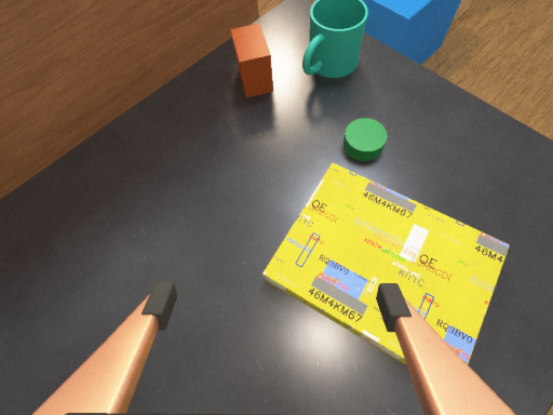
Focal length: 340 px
Depth check: which is nearer the camera, the mug seen at x=335, y=43 or the box seen at x=387, y=246? -> box
How far apart are the mug seen at x=335, y=43 and the cap seen at x=364, y=138 in real space, point to point, in millimetres? A rough figure will do. Digits only. -> 132
Does the block seen at x=253, y=59 lie beyond 200 mm of the camera? -> Yes
Report the depth value at the cap seen at x=364, y=138. I need it in millimetres. A rough figure will do. Digits only. -> 411
In the actual world, the box seen at x=387, y=246 is how far from the block seen at x=253, y=59, in millimetres? A rough figure will do. Digits only. -> 278
Camera-to-point x=457, y=145 range, in millimetres? A rough figure will do. Digits only. -> 425
Point x=42, y=74 vs point x=177, y=204: is the first one nearer the camera? -> No
